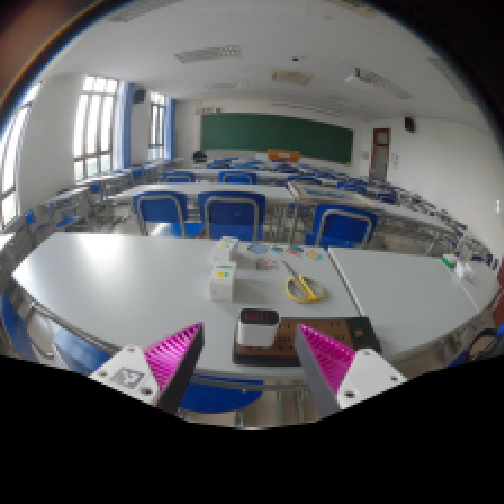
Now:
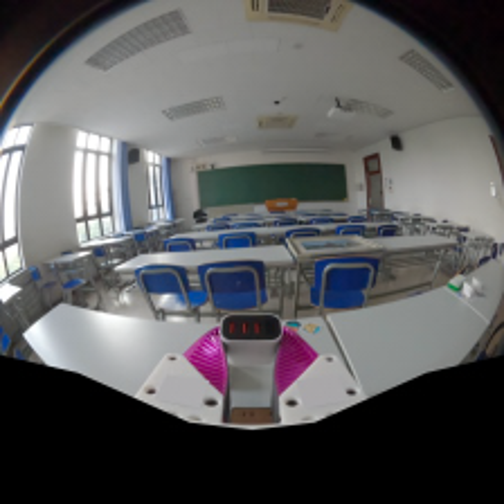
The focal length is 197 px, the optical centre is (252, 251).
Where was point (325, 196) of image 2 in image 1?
[328, 156]
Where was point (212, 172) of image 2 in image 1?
[217, 115]
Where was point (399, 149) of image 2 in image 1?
[411, 131]
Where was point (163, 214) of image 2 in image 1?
[162, 154]
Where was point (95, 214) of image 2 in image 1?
[94, 153]
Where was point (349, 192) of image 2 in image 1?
[354, 157]
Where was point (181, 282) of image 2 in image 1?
[179, 209]
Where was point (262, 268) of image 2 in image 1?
[263, 203]
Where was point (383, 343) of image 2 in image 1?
[382, 282]
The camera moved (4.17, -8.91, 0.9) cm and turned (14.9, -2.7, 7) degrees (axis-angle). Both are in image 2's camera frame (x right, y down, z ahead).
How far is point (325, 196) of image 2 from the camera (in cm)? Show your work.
Same point in image 1: (328, 156)
Lens distortion: too large to triangulate
Depth by eye ~ 692.1 cm
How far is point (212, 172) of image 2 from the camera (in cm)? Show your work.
Same point in image 1: (217, 115)
Lens distortion: too large to triangulate
Depth by eye ~ 662.7 cm
